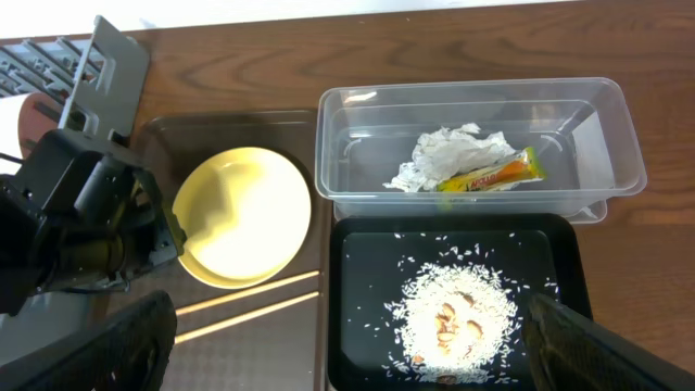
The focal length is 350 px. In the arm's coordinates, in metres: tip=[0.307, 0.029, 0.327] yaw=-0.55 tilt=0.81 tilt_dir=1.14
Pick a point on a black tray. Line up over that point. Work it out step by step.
Black tray: at (534, 254)
Spot straight below the gripper: (380, 330)
Error right in the image ~ 0.182 m
Error up in the image ~ 0.082 m
Image right, in the arm's axes = (cos(yaw), sin(yaw)) = (cos(-0.55), sin(-0.55)) = (0.853, -0.523)
Image up, in the arm's axes = (-sin(yaw), cos(yaw)) = (0.523, 0.853)
Move = error right * image right + error up * image up = 0.182 * (0.853, -0.523) + 0.082 * (0.523, 0.853) = (0.198, -0.025) m
New position = tip + move = (0.307, 0.029) + (0.198, -0.025) = (0.505, 0.004) m
Length of the move = sqrt(0.198**2 + (-0.025)**2) = 0.200 m
Lined up before moving (within 0.02 m)? 0.200 >= 0.02, so no
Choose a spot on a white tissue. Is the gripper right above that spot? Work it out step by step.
White tissue: at (450, 152)
Spot straight below the gripper: (380, 330)
Error right in the image ~ 0.093 m
Error up in the image ~ 0.207 m
Image right, in the arm's axes = (cos(yaw), sin(yaw)) = (cos(-0.55), sin(-0.55)) = (0.853, -0.523)
Image up, in the arm's axes = (-sin(yaw), cos(yaw)) = (0.523, 0.853)
Move = error right * image right + error up * image up = 0.093 * (0.853, -0.523) + 0.207 * (0.523, 0.853) = (0.188, 0.128) m
New position = tip + move = (0.307, 0.029) + (0.188, 0.128) = (0.495, 0.157) m
Length of the move = sqrt(0.188**2 + 0.128**2) = 0.227 m
Lined up (within 0.02 m)? 0.227 >= 0.02, so no
